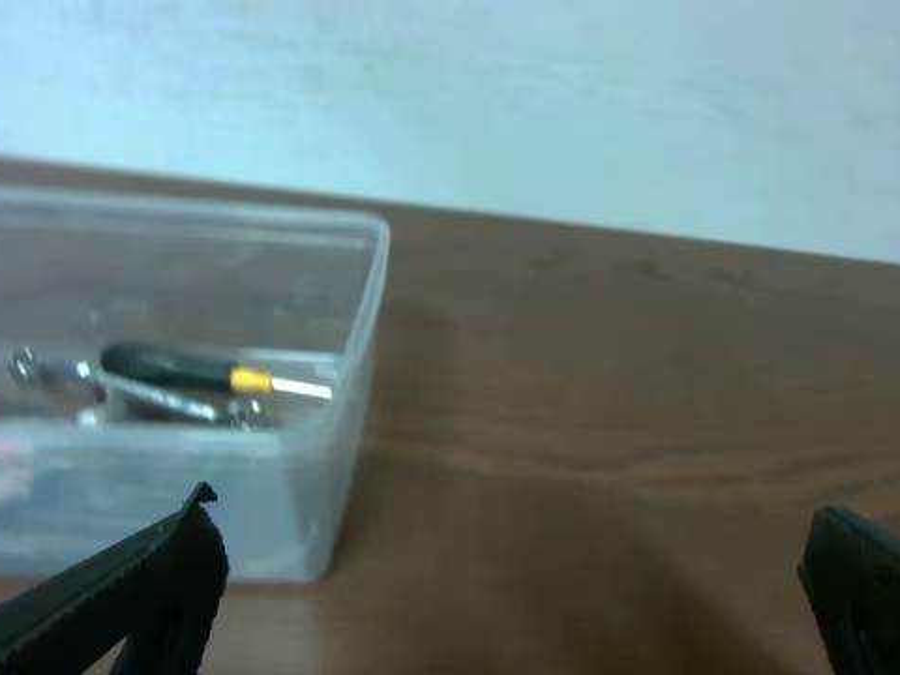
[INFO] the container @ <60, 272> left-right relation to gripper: left
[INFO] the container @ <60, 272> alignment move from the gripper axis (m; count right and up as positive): [-0.28, -0.05]
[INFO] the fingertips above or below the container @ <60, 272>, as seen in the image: below
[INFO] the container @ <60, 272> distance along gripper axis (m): 0.28
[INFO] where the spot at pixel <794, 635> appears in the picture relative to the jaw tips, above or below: below
